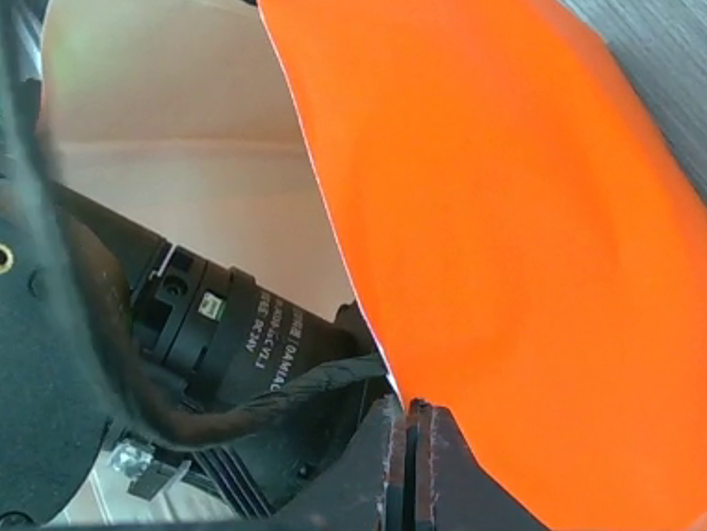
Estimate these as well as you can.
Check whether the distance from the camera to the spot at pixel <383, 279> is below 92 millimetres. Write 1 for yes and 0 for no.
0
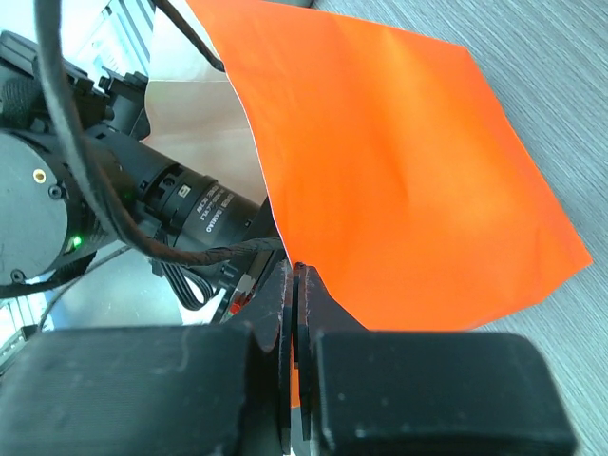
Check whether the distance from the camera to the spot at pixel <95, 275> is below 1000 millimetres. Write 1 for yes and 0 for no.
1
